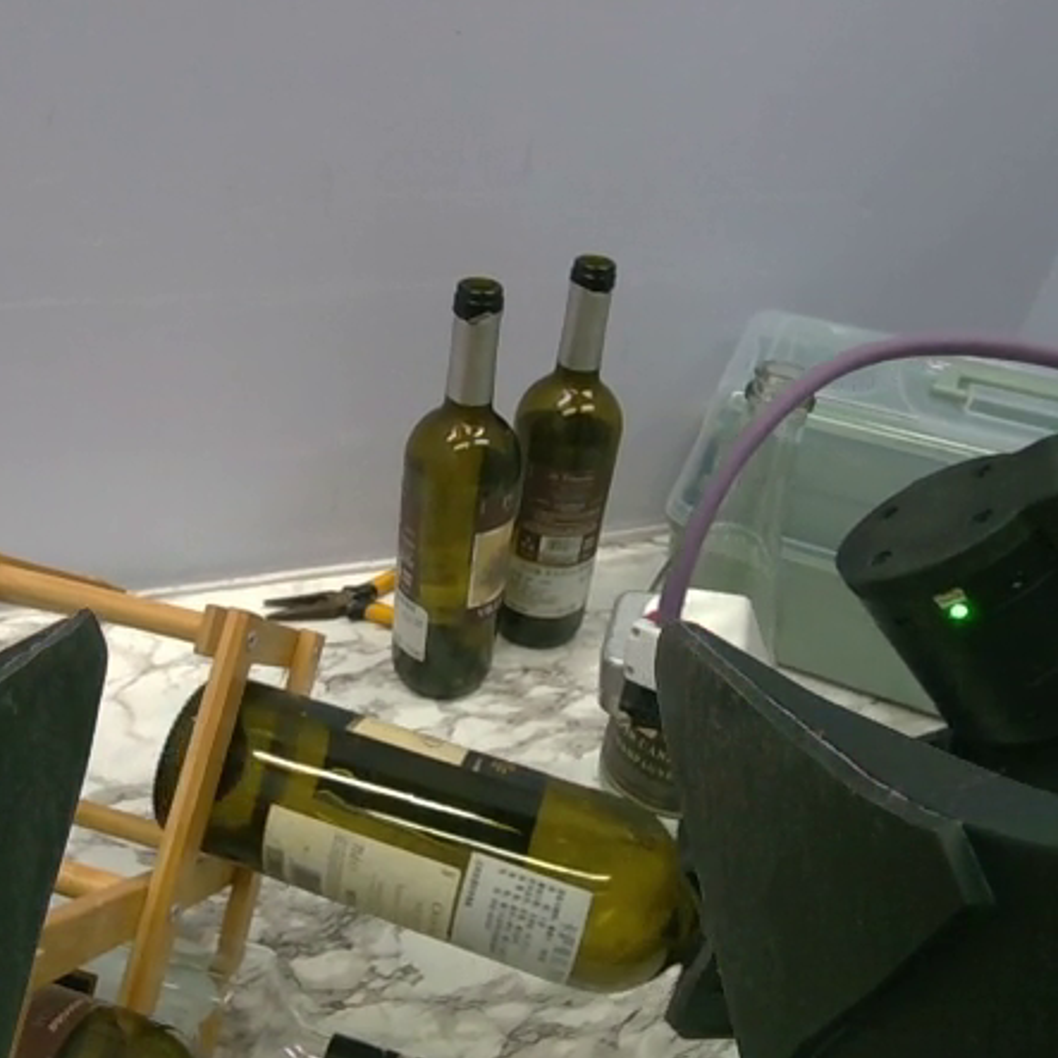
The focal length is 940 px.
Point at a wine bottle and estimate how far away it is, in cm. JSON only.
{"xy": [543, 872], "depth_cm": 34.5}
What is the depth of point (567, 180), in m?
0.678
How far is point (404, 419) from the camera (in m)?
0.748
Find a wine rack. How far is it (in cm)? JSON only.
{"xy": [113, 908], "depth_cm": 31.8}
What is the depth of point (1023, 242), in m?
0.844
